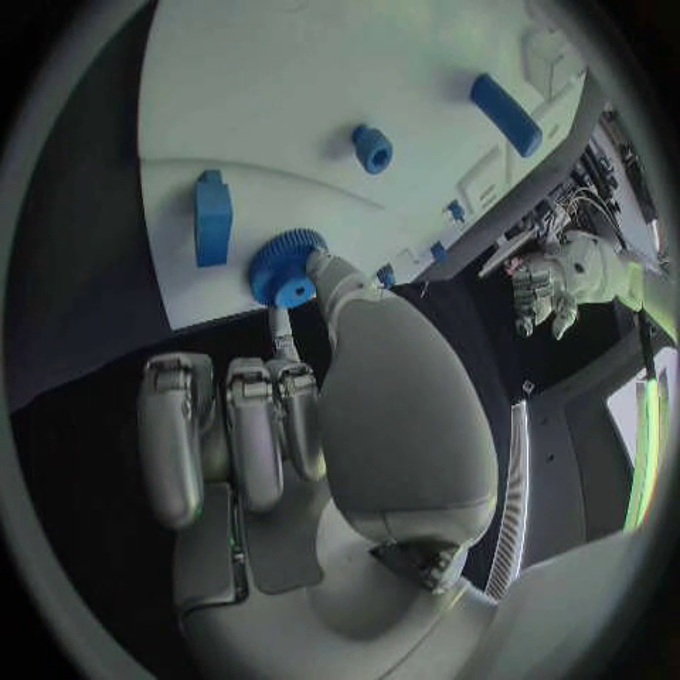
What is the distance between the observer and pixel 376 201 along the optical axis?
107 mm

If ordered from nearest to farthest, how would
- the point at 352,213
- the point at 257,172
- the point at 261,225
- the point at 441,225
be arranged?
the point at 257,172 → the point at 261,225 → the point at 352,213 → the point at 441,225

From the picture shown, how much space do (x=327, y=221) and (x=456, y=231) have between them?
0.248 metres

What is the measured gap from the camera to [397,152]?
0.077 m

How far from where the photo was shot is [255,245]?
103 millimetres

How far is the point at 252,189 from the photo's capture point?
7.1cm

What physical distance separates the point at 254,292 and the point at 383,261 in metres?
0.155

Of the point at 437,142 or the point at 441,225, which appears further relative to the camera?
the point at 441,225

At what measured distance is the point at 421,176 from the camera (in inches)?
4.10

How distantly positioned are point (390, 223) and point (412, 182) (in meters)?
0.047

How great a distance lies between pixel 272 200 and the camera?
8.3 cm

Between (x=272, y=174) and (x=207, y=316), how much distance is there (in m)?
0.102

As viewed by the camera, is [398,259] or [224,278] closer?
[224,278]

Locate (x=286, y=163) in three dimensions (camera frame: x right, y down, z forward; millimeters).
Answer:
(-18, -54, 60)

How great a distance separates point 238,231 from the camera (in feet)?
0.285

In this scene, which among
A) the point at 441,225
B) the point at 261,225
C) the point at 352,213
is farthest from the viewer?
the point at 441,225

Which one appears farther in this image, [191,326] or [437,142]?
[191,326]

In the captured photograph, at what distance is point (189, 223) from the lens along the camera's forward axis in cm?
6.5

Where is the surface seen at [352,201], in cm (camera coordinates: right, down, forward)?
(1.1, -7.1, 11.1)

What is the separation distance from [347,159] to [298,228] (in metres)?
0.050

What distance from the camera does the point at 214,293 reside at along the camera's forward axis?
115mm

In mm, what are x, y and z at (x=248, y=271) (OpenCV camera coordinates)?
(-58, -36, 118)

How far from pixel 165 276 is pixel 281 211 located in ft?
0.233
